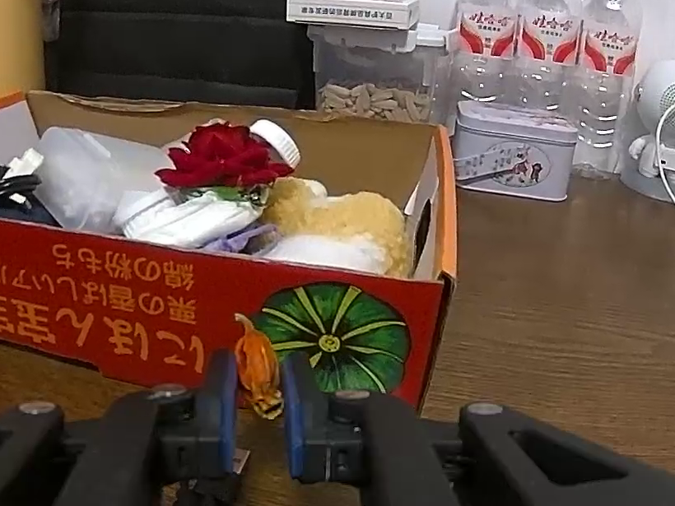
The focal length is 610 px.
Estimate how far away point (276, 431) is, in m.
0.228
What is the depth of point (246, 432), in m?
0.226
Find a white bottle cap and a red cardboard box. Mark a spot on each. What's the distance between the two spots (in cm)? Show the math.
White bottle cap: pixel (264, 129), depth ≈ 29.8 cm
Red cardboard box: pixel (141, 311), depth ≈ 23.1 cm
Offset across the image ≈ 9.3 cm
Depth offset = 29.8 - 23.1 = 6.7 cm
Distance = sqrt(offset across the image^2 + depth offset^2) = sqrt(9.3^2 + 6.7^2) = 11.5 cm
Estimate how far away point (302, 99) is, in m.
0.544
